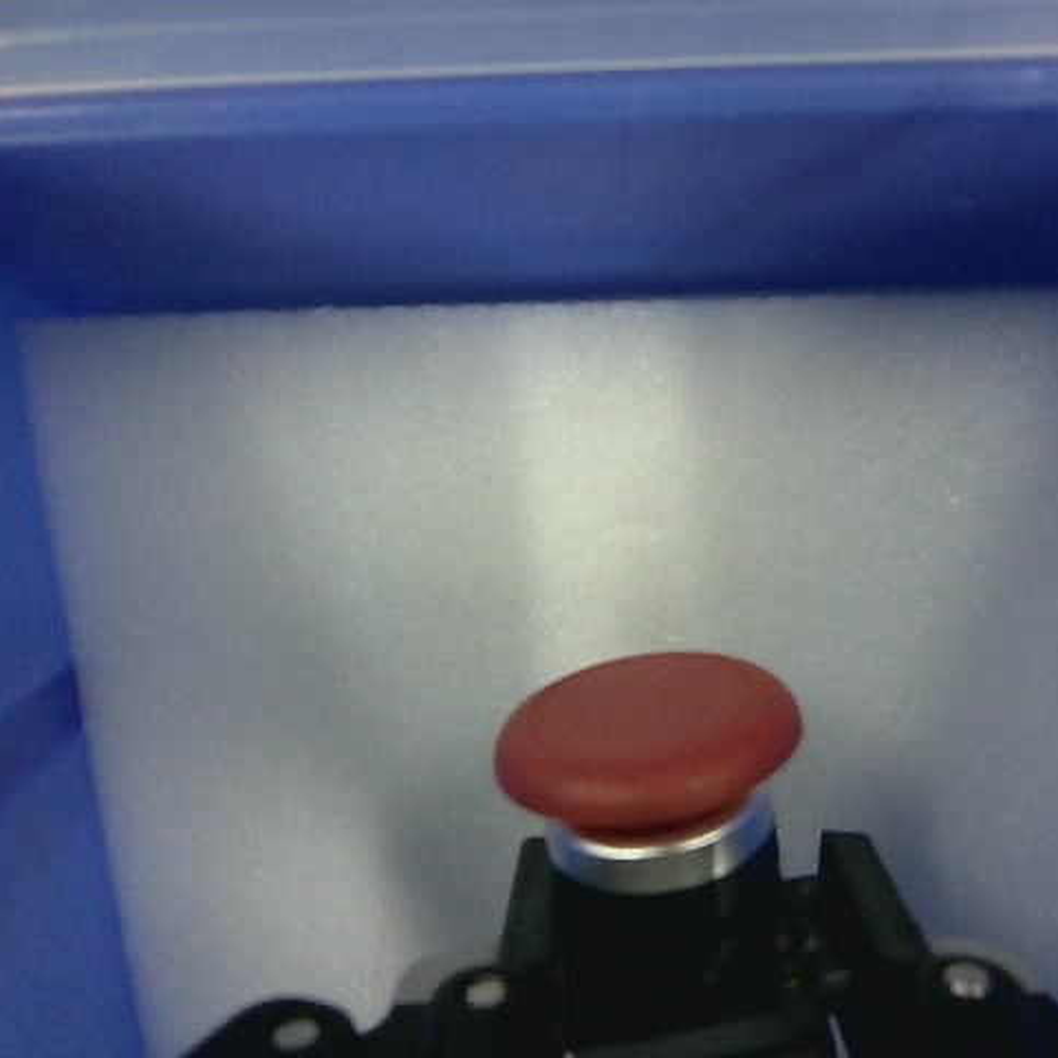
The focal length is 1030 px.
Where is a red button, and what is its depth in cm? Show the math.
Position in the image: (646, 748)
Opposite edges: (497, 773), (799, 723)
Size in pixels = sqrt((799 - 497)^2 + (773 - 723)^2) = 306 px
True size: about 4.0 cm
Depth = focal length * true size / size in pixels = 1030 * 4.0 / 306 = 13.5 cm
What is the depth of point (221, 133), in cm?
10.9
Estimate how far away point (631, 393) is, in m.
0.150
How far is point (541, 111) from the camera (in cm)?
10.8
